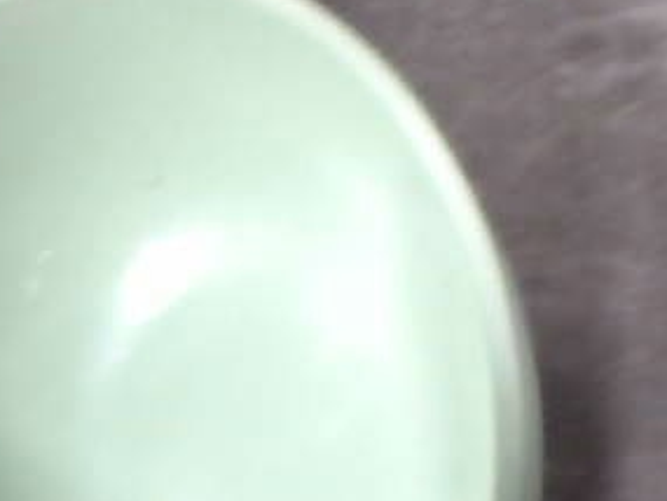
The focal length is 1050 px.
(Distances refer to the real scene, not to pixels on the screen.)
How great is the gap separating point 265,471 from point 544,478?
50 millimetres

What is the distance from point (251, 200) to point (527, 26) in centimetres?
5.6

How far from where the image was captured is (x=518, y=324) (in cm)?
12.9

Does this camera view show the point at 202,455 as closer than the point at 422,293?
No

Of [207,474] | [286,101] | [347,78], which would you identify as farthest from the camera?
[207,474]

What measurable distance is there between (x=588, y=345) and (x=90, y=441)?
95 mm

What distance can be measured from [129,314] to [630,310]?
93 millimetres

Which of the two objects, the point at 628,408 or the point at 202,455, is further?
the point at 202,455

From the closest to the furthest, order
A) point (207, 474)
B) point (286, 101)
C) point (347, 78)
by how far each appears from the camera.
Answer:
point (347, 78)
point (286, 101)
point (207, 474)

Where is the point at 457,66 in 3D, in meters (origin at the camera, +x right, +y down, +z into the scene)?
(0.022, -0.033, 0.190)

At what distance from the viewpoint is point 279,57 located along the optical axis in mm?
155

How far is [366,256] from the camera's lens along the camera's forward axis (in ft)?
0.57

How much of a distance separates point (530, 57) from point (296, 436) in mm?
77

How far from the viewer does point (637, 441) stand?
15.9cm

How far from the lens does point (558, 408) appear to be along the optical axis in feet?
0.55

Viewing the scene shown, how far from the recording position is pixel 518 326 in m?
0.13

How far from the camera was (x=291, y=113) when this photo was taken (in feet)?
0.54

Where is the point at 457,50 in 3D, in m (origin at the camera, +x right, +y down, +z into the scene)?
(0.022, -0.035, 0.191)

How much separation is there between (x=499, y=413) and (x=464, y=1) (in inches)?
3.80

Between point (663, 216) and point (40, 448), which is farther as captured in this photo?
point (40, 448)

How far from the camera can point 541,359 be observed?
0.17 meters

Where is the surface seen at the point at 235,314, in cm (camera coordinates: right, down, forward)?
(-1.8, 1.2, 19.4)

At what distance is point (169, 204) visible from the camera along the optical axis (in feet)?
0.64
